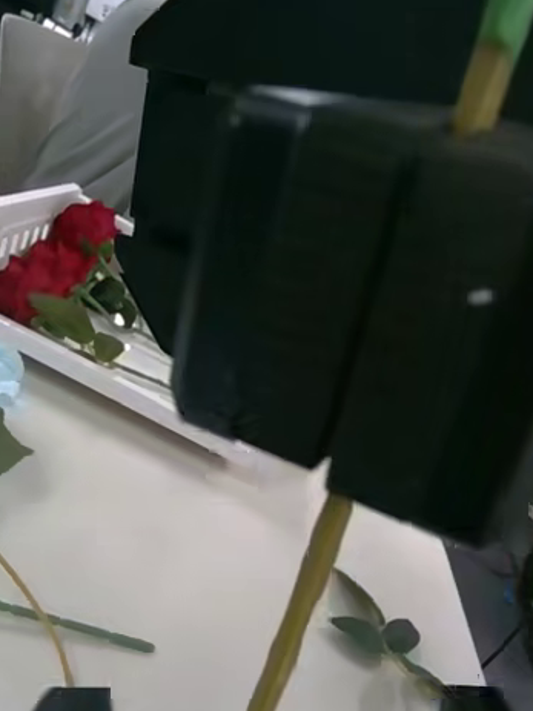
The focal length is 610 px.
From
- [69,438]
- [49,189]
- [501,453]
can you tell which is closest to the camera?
[501,453]

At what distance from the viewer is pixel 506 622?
2.113m

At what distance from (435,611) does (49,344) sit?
46.4 centimetres

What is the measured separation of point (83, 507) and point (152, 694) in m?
0.162

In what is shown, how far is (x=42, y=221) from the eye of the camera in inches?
28.04

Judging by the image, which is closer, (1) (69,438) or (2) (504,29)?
(2) (504,29)

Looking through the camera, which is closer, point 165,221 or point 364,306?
point 364,306

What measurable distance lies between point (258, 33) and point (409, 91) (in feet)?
0.082

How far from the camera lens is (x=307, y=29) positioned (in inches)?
3.62

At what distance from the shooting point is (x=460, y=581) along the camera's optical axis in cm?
220.1

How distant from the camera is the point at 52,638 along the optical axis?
1.180 feet

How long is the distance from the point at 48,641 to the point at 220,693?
117 millimetres

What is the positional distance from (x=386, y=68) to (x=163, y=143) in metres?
0.039

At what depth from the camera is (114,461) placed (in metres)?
0.540

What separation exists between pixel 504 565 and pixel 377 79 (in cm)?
275.4

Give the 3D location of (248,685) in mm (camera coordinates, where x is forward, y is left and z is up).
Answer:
(398, 13, -229)

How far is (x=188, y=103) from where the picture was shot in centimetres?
10.4

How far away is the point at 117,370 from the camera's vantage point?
658 mm

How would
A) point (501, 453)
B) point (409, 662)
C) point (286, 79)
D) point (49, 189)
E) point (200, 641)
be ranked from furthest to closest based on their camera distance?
1. point (49, 189)
2. point (409, 662)
3. point (200, 641)
4. point (286, 79)
5. point (501, 453)

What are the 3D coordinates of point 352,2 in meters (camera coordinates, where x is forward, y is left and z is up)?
(0.089, -0.012, 0.050)

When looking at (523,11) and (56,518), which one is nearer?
(523,11)

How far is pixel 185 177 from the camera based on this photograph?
10.6 cm

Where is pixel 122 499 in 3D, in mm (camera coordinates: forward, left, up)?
(502, 121, -122)
